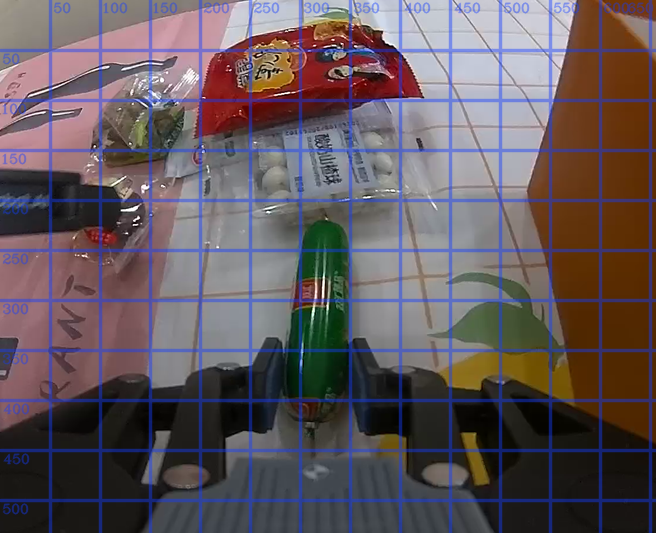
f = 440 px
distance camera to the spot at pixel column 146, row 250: 20.8 centimetres
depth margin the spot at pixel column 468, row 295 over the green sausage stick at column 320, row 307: 3.6 centimetres
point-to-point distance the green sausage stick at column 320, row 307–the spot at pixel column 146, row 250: 11.2 centimetres
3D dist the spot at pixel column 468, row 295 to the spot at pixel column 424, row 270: 2.2 centimetres
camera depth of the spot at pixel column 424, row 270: 18.8 centimetres
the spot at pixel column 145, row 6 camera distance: 42.1 centimetres
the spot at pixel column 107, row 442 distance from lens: 6.3 centimetres
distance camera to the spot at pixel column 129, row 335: 18.1 centimetres
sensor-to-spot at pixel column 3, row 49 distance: 44.3 centimetres
